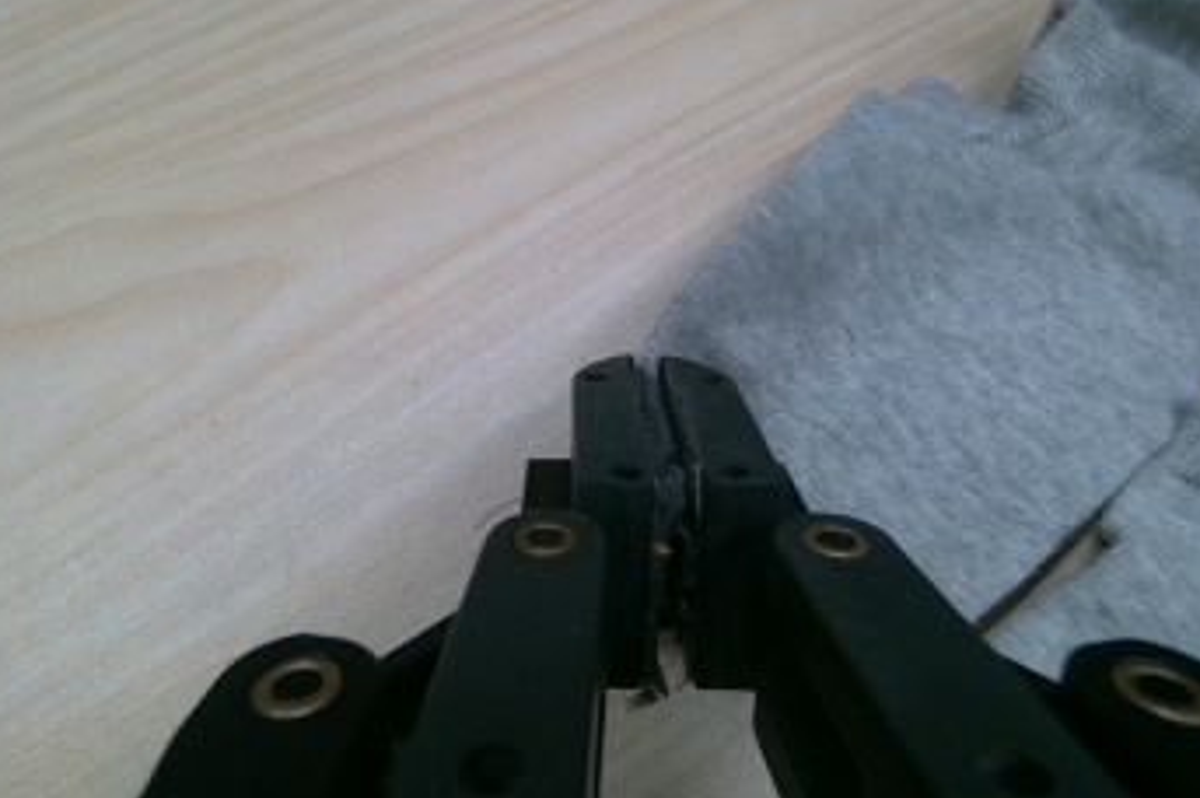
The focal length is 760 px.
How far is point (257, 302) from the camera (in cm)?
13.1
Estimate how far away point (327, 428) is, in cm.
12.1
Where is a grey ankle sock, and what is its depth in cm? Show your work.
Position in the image: (1002, 271)
Endpoints: (873, 97), (1182, 402)
Size in the image = √((1182 - 873)² + (402 - 97)²) = 434 px
Physical size ≈ 7.3 cm
Depth = focal length · physical size / size in the image = 760 · 7.3 / 434 = 12.8 cm
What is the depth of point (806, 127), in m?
0.155
